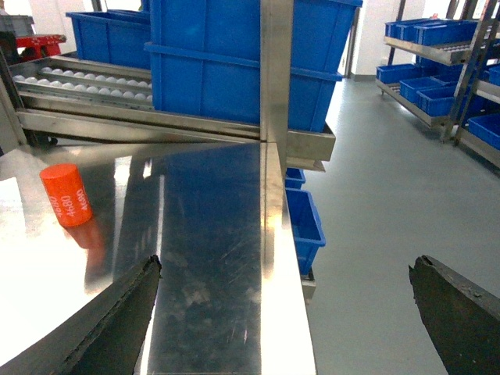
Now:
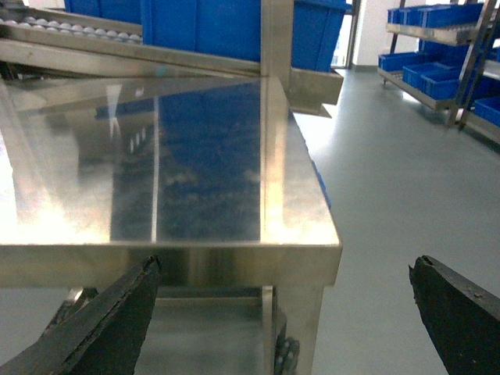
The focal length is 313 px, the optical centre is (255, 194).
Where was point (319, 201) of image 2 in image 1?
[305, 326]
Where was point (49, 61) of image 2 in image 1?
[69, 128]
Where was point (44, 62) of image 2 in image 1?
[65, 129]
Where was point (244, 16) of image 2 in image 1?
[245, 85]
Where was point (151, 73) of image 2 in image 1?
[161, 138]
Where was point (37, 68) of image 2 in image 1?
[60, 133]
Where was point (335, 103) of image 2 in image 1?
[329, 159]
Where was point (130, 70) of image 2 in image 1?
[142, 136]
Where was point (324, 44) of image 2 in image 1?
[318, 108]
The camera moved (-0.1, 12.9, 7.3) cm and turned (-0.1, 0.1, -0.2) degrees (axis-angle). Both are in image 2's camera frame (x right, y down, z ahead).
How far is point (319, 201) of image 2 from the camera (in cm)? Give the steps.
In image 1: (305, 326)
Lens distortion: small
Corrected for the turn = (305, 326) rotated by (0.1, -0.1, 0.2) degrees = (304, 325)
Disparity in y = 325 - 201 = 124 px
Pixels from centre = 325 - 194 = 131 px
Depth = (focal length * move down - pixels from centre * move ahead) / disparity = (313 * 12.9 - 131 * 7.3) / 124 = (4037.7 - 956.3) / 124 = 3081.4 / 124 = 24.9 cm
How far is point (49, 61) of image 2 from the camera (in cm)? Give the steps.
In image 1: (69, 128)
Lens distortion: small
Corrected for the turn = (69, 128) rotated by (0.1, -0.1, 0.2) degrees = (68, 127)
Disparity in y = 127 - 61 = 66 px
Pixels from centre = 127 - 194 = -67 px
Depth = (focal length * move down - pixels from centre * move ahead) / disparity = (313 * 12.9 - (-67) * 7.3) / 66 = (4037.7 - (-489.1)) / 66 = 4526.8 / 66 = 68.6 cm
